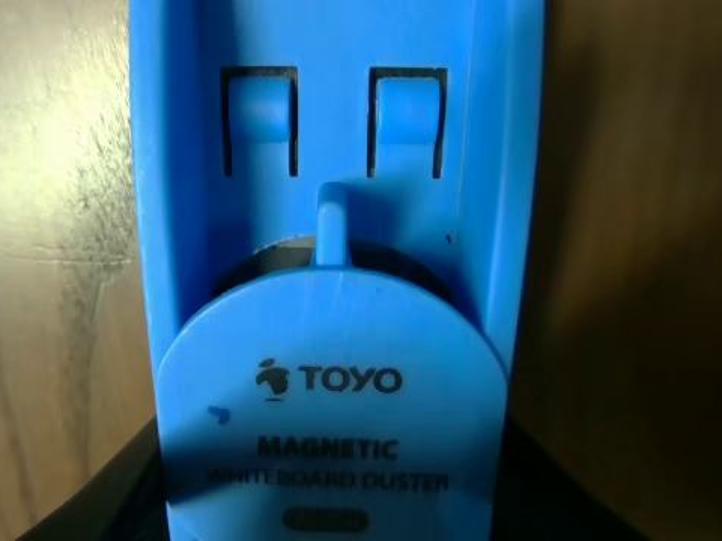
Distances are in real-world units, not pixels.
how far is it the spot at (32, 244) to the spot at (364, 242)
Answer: ~6.8 centimetres
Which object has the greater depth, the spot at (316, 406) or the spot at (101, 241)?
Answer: It would be the spot at (101, 241).
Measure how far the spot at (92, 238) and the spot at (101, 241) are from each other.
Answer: Looks like 0.2 centimetres.
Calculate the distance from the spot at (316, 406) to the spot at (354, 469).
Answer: I get 1.0 centimetres.
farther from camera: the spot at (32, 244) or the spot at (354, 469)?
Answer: The spot at (32, 244), by depth.
